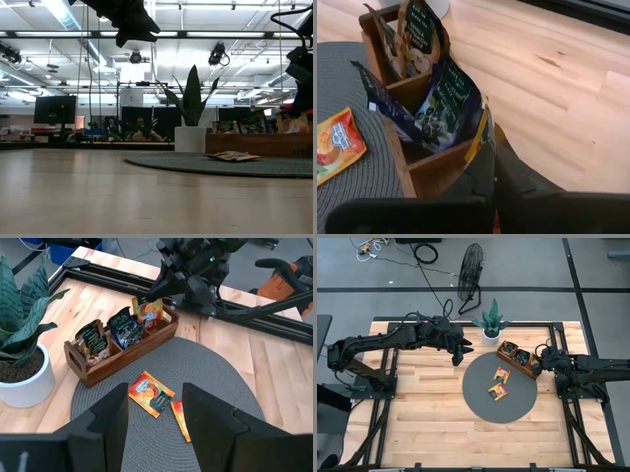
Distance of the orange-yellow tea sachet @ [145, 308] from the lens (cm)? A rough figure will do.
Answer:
45
